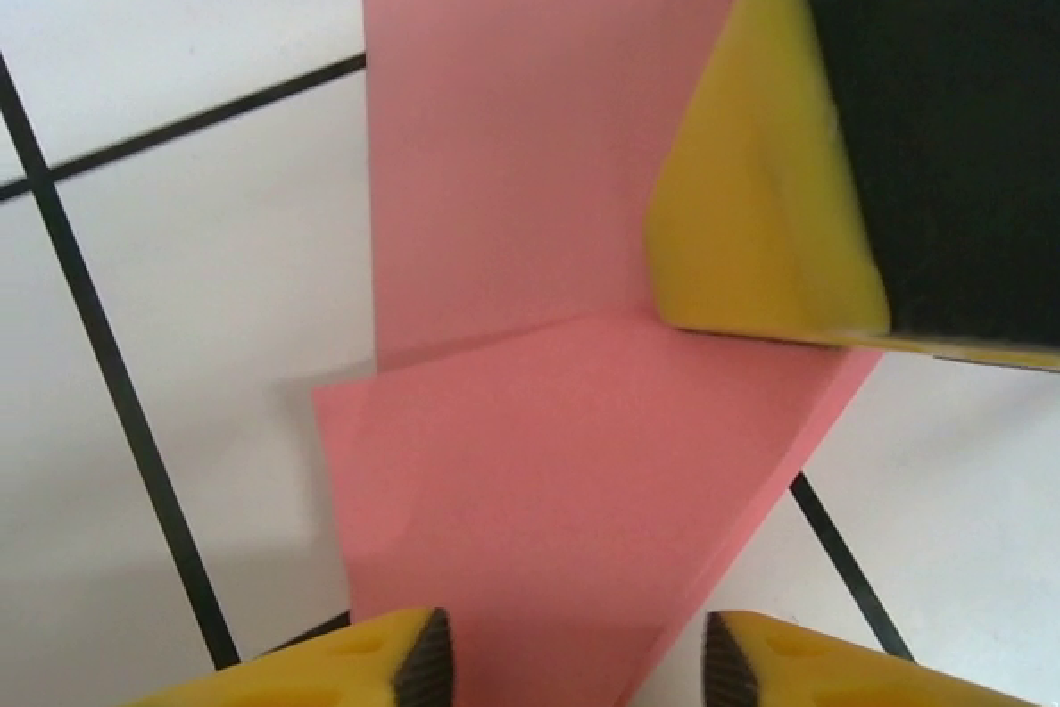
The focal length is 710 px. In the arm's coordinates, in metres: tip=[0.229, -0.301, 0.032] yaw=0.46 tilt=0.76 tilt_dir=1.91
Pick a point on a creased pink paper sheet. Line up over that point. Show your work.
Creased pink paper sheet: at (571, 468)
Spot straight below the gripper: (563, 633)
Gap right in the image ≈ 0.002 m
Gap up in the image ≈ 0.026 m
Image right, in the arm's axes = (cos(yaw), sin(yaw)) = (cos(0.46), sin(0.46)) = (0.896, 0.444)
Image up, in the arm's axes = (-sin(yaw), cos(yaw)) = (-0.444, 0.896)
Move = gap right * image right + gap up * image up = 0.002 * (0.896, 0.444) + 0.026 * (-0.444, 0.896) = (-0.010, 0.024) m
Target = tip + move = (0.229, -0.301) + (-0.010, 0.024) = (0.219, -0.277) m
Length of the move = sqrt((-0.010)^2 + 0.024^2) = 0.026 m
Lined up before moving (within 0.02 m)? 0.026 >= 0.02, so no
